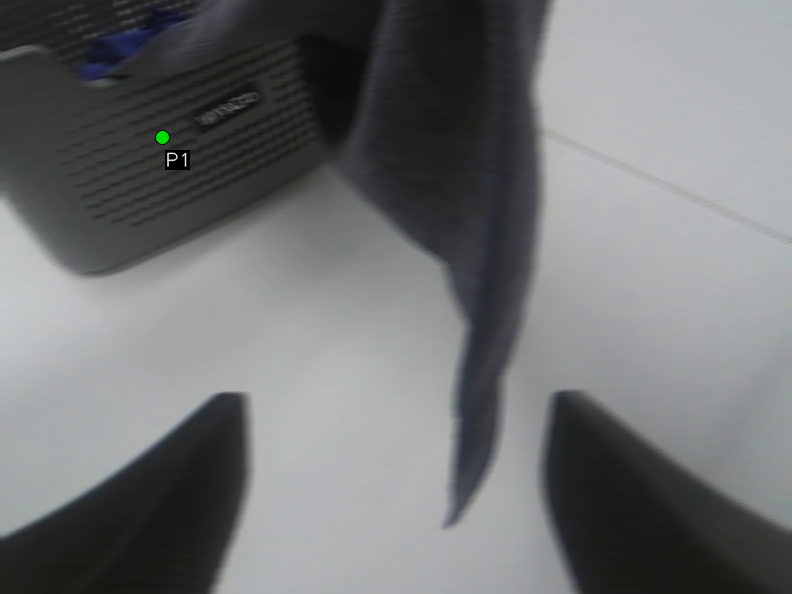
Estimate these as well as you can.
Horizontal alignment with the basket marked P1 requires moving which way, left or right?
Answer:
Left.
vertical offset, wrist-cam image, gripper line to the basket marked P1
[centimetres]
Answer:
Up by 0.5 cm.
